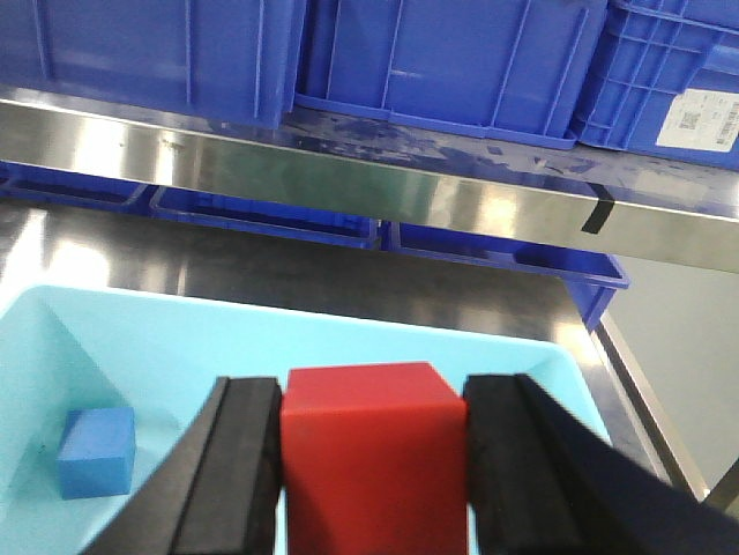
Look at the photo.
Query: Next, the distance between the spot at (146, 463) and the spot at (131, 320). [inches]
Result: 4 in
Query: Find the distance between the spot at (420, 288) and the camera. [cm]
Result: 55 cm
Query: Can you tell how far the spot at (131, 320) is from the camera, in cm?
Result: 33 cm
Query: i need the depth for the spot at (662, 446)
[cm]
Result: 102 cm
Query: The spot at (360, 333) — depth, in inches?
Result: 13 in
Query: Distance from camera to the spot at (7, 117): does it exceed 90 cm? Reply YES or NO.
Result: NO
